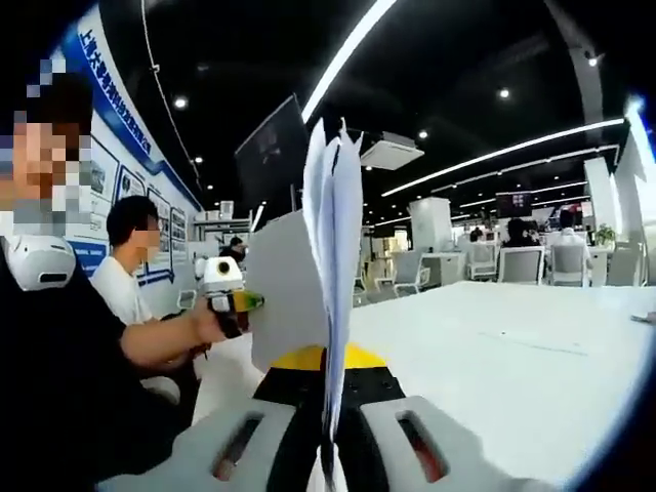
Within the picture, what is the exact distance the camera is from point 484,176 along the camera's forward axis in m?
4.283

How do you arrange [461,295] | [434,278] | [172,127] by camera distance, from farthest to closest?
1. [434,278]
2. [172,127]
3. [461,295]

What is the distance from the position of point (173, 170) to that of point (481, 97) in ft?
15.960

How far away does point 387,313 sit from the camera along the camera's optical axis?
66.5 cm

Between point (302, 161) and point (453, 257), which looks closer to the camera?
point (302, 161)

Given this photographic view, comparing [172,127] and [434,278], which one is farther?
[434,278]

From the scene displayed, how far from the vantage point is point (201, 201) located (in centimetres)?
483.5

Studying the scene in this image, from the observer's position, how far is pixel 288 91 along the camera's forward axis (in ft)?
6.931

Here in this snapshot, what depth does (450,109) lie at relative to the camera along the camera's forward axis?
2.265 meters

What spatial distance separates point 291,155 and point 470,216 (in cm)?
673.2

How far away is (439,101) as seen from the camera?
7.085ft

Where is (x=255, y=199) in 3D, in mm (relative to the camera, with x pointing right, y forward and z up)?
(-376, 1053, 256)

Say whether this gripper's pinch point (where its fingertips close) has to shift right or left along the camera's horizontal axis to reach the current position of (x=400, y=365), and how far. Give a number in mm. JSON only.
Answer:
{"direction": "right", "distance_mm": 118}

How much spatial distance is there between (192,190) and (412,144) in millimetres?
4580

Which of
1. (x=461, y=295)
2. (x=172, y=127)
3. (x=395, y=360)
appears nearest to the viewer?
(x=395, y=360)

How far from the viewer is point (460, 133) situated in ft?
9.273

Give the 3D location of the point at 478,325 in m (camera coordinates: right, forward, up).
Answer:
(0.382, 0.429, -0.196)

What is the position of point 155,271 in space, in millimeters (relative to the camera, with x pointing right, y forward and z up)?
(-2261, 2142, -291)

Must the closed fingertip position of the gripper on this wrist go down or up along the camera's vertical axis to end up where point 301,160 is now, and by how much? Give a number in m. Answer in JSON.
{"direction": "up", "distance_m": 0.389}

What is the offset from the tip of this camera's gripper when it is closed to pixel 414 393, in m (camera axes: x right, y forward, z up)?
(0.114, 0.117, -0.155)

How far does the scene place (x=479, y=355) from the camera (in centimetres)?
29.7

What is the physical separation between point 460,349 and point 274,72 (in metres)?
2.711

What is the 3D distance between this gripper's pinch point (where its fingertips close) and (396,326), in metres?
0.473

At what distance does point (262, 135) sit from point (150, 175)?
225.0 centimetres

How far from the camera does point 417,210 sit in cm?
627.3

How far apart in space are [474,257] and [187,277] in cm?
519.9

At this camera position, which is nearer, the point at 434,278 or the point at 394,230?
the point at 434,278
